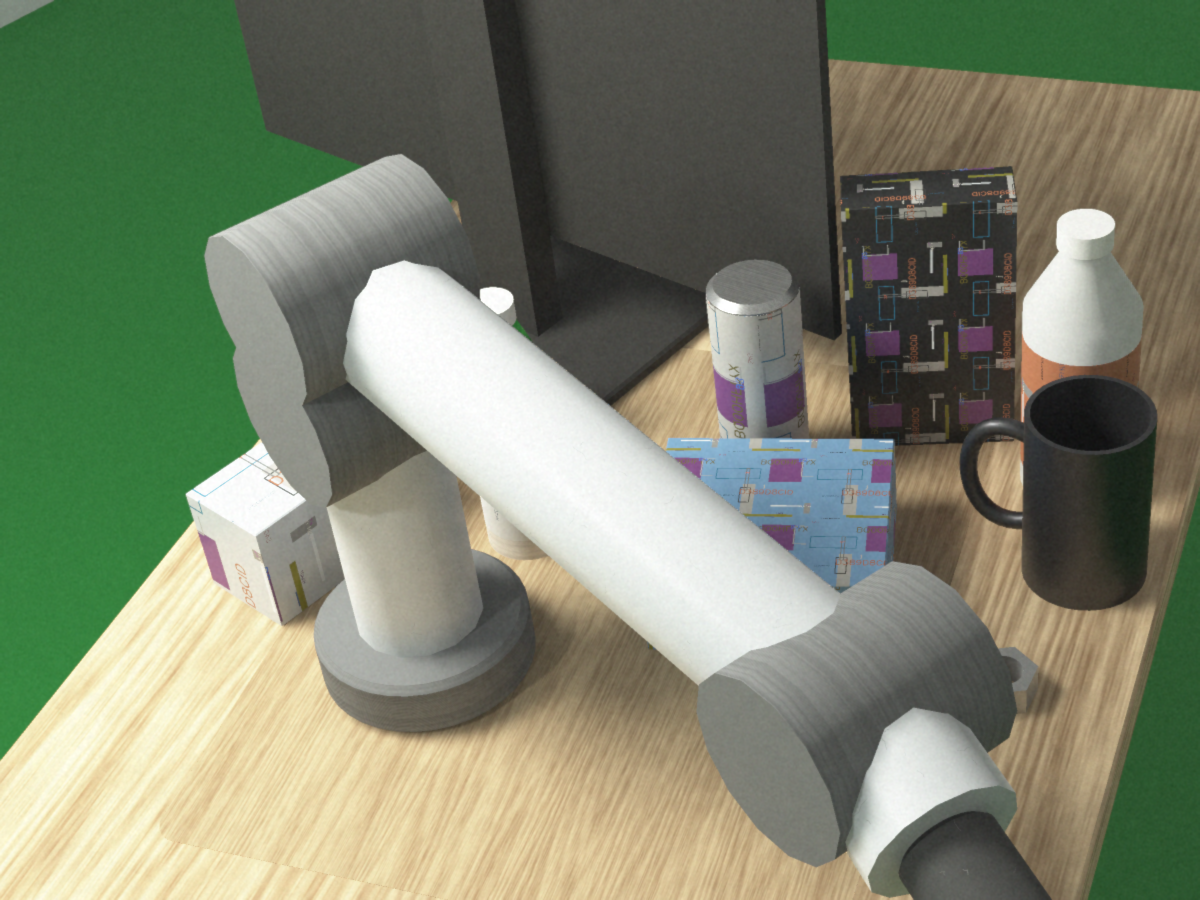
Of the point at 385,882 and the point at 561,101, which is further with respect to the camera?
the point at 561,101

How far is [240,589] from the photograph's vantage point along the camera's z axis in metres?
1.189

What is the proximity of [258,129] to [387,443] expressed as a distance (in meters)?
2.150

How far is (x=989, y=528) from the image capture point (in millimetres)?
1173

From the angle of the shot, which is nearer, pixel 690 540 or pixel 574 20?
pixel 690 540

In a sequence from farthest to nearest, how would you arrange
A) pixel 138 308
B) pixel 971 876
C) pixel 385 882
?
pixel 138 308
pixel 385 882
pixel 971 876

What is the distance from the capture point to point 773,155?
115.5 cm

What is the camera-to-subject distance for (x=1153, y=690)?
196.7 cm

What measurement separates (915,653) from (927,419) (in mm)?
413

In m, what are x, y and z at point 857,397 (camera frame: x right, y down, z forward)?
(0.153, -0.031, 1.219)

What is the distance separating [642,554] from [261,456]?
0.385 m

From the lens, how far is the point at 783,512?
1126 mm

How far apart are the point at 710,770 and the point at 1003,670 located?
0.249 meters

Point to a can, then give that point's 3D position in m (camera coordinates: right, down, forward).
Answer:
[758,351], at (0.089, -0.056, 1.155)

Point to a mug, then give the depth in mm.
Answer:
(1077, 490), 1062 mm

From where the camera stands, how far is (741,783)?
0.869 m

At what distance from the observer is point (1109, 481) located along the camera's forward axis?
1.056 meters

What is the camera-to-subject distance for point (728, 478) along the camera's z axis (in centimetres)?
115.4

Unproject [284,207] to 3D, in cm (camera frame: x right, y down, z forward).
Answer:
(-14.8, -11.4, 95.9)
